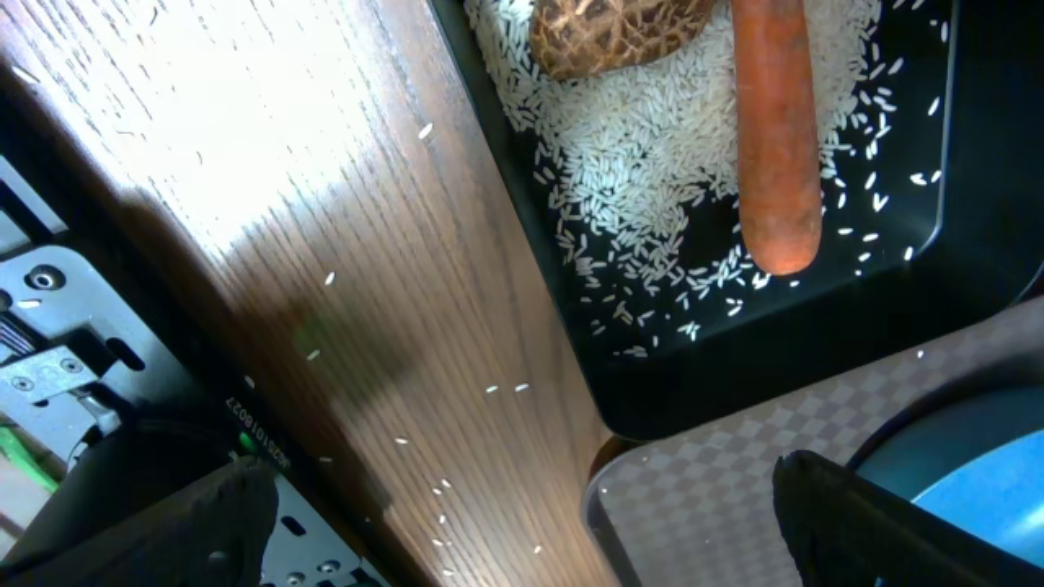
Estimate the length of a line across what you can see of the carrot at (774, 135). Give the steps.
Real size ≈ 2.5 cm
Endpoints: (740, 137), (816, 134)
Size in the image = √((816 - 740)² + (137 - 134)²) = 76 px
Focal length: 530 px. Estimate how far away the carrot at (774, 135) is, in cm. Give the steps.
Distance = focal length · real size / size in the image = 530 · 2.5 / 76 = 17.4 cm
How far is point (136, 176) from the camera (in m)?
0.19
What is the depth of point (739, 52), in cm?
17.3
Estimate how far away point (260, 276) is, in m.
0.21
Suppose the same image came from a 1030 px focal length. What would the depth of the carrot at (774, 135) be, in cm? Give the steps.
Distance = focal length · real size / size in the image = 1030 · 2.5 / 76 = 33.9 cm
